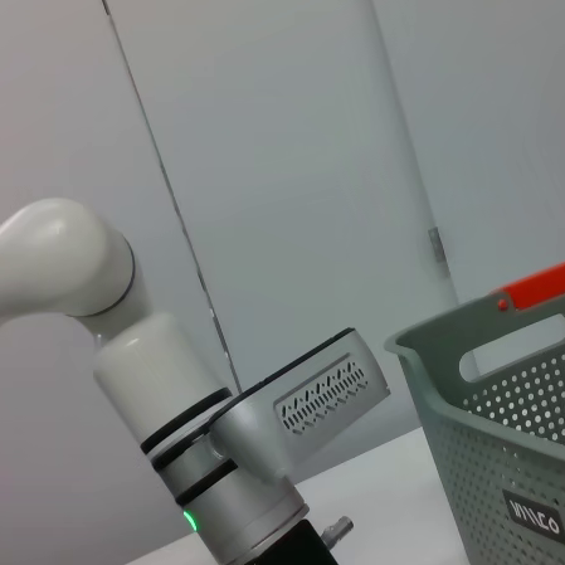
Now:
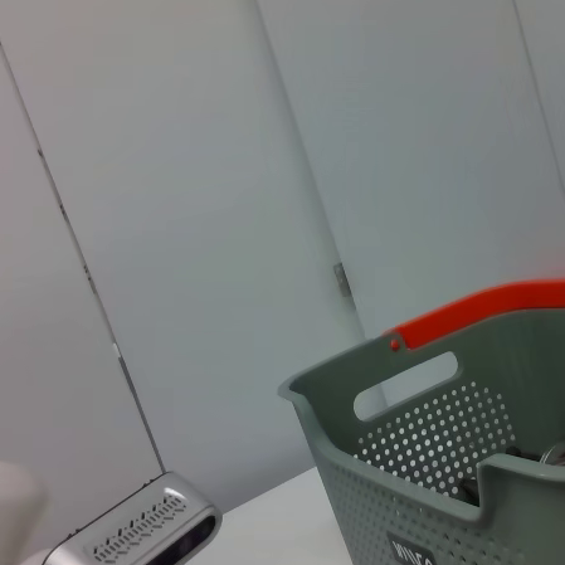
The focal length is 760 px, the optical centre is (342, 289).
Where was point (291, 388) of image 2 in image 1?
[398, 342]
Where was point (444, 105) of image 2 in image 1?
[560, 54]
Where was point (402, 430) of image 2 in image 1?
[508, 394]
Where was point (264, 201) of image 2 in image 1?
[359, 163]
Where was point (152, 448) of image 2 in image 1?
hidden
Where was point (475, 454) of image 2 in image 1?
out of view
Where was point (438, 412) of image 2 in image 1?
[546, 376]
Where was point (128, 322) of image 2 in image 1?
[223, 283]
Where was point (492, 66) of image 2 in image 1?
out of view
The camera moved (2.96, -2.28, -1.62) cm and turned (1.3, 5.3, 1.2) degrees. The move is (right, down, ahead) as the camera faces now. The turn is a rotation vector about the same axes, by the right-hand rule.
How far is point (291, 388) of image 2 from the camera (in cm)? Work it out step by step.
Match in image 1: (398, 342)
Lens distortion: small
Without the rotation = (398, 342) rotated by (-1.3, -5.3, -1.2) degrees = (329, 359)
Parallax in x = 329 - 291 = 38 px
Pixels from centre = 329 - 342 = -13 px
Depth = (focal length * move right - pixels from centre * move ahead) / parallax = (760 * 2.96 - (-13) * (-1.62)) / 38 = (2249.6 - 21.06) / 38 = 2228.54 / 38 = 58.6 cm
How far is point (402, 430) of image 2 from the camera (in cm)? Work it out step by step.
Match in image 1: (508, 394)
Lens distortion: small
Without the rotation = (508, 394) rotated by (-1.3, -5.3, -1.2) degrees = (438, 407)
Parallax in x = 438 - 402 = 36 px
Pixels from centre = 438 - 342 = 96 px
Depth = (focal length * move right - pixels from centre * move ahead) / parallax = (760 * 2.96 - 96 * (-1.62)) / 36 = (2249.6 - (-155.52)) / 36 = 2405.12 / 36 = 66.8 cm
